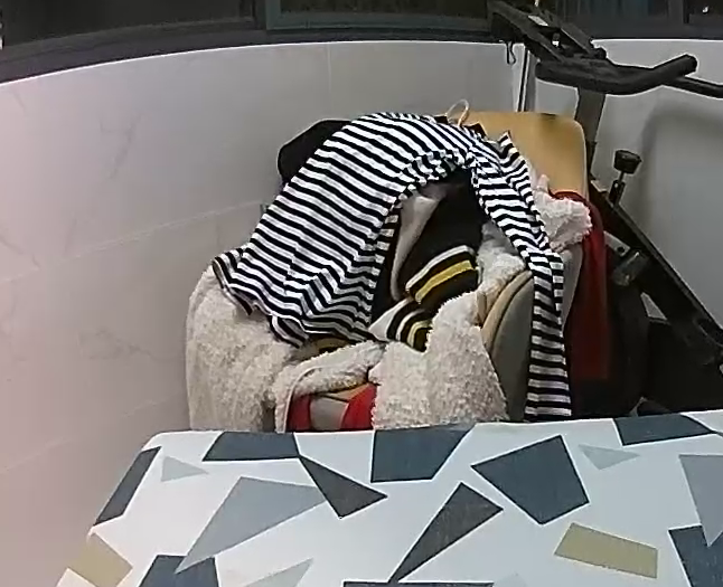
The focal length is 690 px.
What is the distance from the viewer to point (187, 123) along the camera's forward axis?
121.9 centimetres

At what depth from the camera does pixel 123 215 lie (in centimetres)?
116.6

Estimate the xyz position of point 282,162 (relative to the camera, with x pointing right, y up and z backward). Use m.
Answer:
(-0.152, 0.243, -1.265)

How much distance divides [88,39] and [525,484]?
113.0cm

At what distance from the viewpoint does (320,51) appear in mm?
1376

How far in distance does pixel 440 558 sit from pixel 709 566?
0.222 m

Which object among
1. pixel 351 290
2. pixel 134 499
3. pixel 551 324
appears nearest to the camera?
pixel 134 499

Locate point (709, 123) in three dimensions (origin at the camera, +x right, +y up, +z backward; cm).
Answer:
(75.0, 40.9, -137.5)

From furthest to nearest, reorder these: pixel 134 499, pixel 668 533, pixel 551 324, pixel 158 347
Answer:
pixel 158 347 → pixel 551 324 → pixel 134 499 → pixel 668 533

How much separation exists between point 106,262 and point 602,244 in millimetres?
858

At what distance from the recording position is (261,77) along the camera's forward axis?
1300 millimetres

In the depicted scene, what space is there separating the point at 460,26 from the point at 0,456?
1458 millimetres

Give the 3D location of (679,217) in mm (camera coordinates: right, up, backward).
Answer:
(727, 196, -1480)

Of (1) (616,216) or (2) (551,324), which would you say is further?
(1) (616,216)

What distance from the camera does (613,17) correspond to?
170.3cm

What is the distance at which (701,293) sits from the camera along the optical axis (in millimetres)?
1465

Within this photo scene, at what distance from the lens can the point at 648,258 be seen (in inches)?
50.43

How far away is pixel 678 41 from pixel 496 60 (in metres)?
0.484

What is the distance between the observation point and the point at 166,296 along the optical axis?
1241 millimetres

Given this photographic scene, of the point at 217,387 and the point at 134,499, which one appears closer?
the point at 134,499

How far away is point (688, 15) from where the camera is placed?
57.68 inches

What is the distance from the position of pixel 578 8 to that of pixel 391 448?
160.0 cm

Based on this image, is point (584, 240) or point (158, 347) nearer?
point (584, 240)
